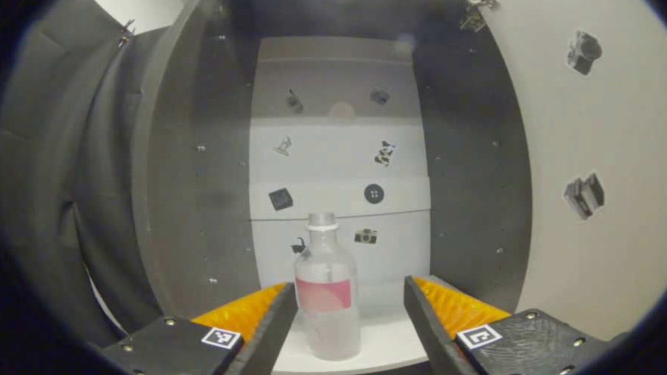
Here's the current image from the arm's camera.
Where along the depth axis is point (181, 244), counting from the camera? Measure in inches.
Around 7.3in.
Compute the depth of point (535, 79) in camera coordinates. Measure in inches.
Around 6.5in.
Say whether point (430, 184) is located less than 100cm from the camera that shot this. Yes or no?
Yes.
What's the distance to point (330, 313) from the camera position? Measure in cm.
Around 21.1cm.
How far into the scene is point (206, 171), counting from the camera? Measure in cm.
Around 25.8cm.
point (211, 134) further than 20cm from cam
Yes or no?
Yes.
